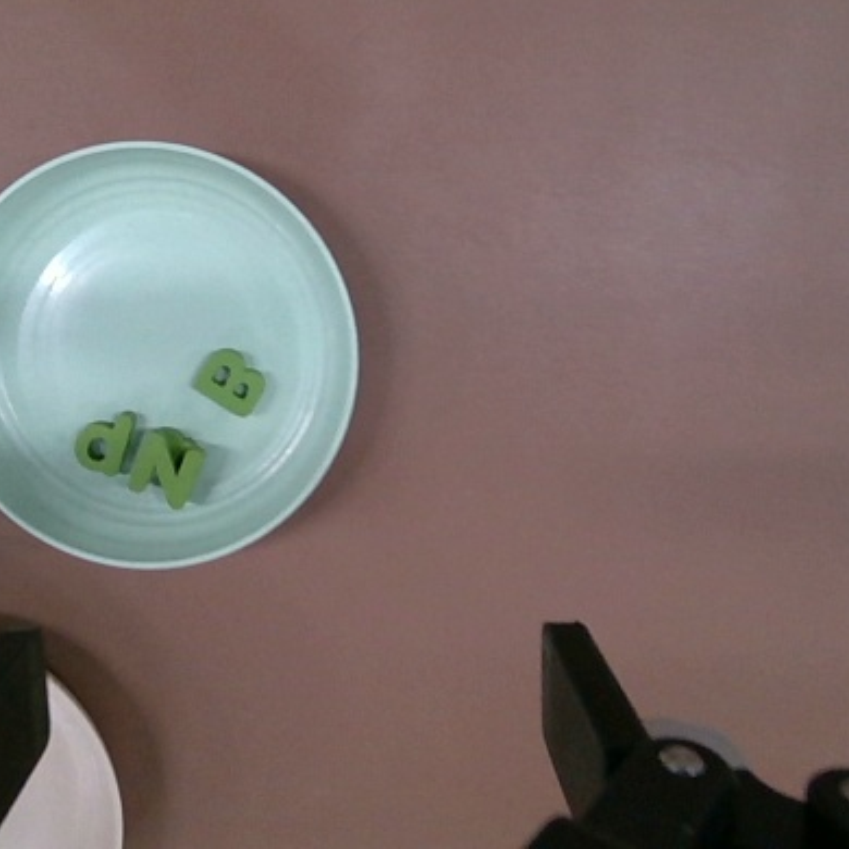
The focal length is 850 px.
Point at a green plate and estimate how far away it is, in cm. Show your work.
Location: (88, 262)
Edges: (144, 142), (144, 569)
Size in the image = 569 - 142 = 427 px
Physical size ~ 19.8 cm
Depth = focal length * physical size / size in the image = 850 * 19.8 / 427 = 39.4 cm
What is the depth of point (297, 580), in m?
0.423
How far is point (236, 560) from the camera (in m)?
0.423
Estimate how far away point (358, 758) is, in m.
0.429
